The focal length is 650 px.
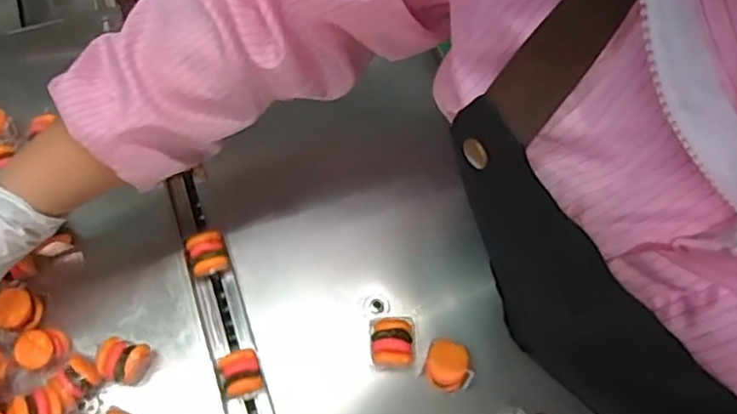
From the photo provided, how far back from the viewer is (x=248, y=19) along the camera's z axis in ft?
1.195

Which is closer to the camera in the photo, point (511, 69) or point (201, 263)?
point (511, 69)

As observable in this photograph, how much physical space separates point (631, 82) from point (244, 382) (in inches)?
13.85

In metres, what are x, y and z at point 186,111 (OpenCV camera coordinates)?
(-0.112, -0.059, 0.393)

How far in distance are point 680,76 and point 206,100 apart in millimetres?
272

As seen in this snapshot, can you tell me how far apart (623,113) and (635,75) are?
0.015 m

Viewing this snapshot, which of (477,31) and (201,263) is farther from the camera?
(201,263)

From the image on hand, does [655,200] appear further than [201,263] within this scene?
No

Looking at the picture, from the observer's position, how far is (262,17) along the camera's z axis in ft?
1.200

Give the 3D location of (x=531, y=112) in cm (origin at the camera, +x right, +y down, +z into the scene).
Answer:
(6.6, -3.9, 26.9)

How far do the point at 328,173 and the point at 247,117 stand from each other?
22.1 centimetres

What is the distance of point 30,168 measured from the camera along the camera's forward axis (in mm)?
388

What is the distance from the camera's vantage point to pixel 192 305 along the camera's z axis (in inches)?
20.93

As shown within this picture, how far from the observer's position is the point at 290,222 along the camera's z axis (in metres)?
0.538

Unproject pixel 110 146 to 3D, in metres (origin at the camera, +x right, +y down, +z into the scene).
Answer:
(-0.153, -0.036, 0.377)

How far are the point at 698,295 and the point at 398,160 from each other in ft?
1.305

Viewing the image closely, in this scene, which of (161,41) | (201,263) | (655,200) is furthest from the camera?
(201,263)

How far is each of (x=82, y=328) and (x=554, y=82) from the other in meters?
0.406

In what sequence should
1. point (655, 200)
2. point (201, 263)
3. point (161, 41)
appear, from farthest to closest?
point (201, 263), point (161, 41), point (655, 200)

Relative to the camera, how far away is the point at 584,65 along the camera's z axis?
0.256 meters

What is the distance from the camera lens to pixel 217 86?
1.270 ft

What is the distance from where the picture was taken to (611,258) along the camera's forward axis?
0.291 metres

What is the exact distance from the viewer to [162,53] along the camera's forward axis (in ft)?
1.240
